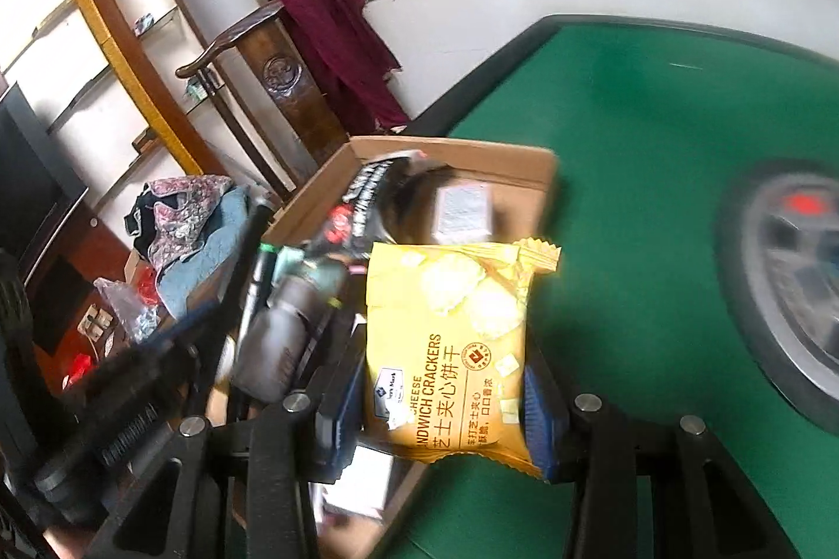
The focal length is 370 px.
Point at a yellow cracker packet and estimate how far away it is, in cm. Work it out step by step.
Pixel: (453, 346)
Endpoints: (367, 340), (524, 355)
Size in the image = √((524 - 367)² + (355 - 340)²) = 158 px
Actual size ≈ 4.3 cm
Depth = focal length × actual size / size in the image = 370 × 4.3 / 158 = 10.1 cm
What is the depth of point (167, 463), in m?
0.051
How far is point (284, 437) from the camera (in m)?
0.063
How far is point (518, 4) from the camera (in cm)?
107.4
